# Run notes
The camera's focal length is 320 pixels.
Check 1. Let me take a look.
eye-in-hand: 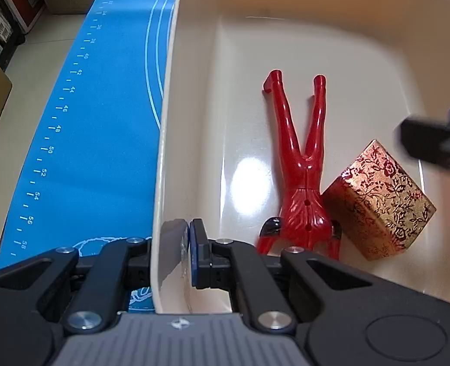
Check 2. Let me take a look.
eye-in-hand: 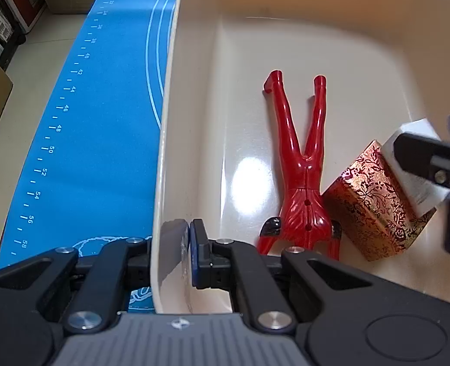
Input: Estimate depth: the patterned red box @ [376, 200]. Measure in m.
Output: 0.160
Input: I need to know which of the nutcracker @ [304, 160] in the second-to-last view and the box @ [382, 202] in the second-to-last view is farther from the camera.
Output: nutcracker
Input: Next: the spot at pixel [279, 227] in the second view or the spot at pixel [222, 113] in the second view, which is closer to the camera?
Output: spot at pixel [279, 227] in the second view
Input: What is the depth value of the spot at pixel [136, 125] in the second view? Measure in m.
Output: 0.232
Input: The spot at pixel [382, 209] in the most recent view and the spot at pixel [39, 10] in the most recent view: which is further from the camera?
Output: spot at pixel [39, 10] in the most recent view
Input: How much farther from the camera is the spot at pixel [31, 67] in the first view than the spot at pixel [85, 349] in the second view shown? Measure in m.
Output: 0.744
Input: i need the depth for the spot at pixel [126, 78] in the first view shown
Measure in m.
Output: 0.246
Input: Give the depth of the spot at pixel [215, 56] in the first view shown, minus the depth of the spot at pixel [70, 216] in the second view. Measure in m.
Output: 0.038
